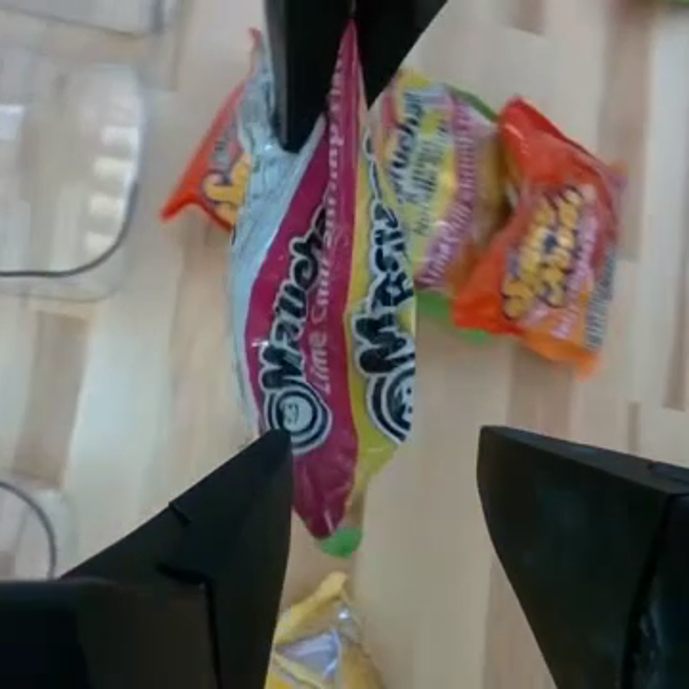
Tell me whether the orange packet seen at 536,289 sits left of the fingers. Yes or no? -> no
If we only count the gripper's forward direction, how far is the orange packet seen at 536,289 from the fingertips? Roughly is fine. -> about 26 cm
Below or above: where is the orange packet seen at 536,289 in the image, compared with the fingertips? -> above
